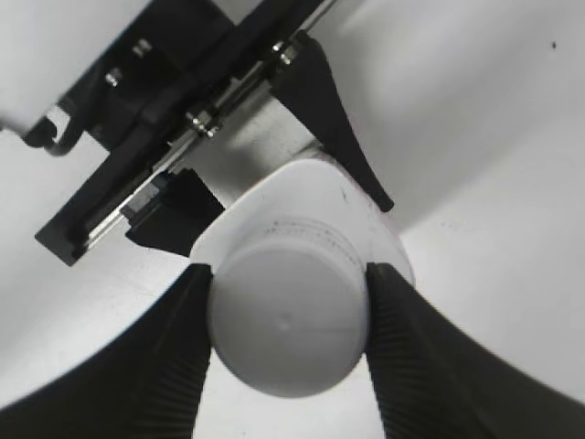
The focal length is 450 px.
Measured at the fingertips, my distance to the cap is twenty-six millimetres.
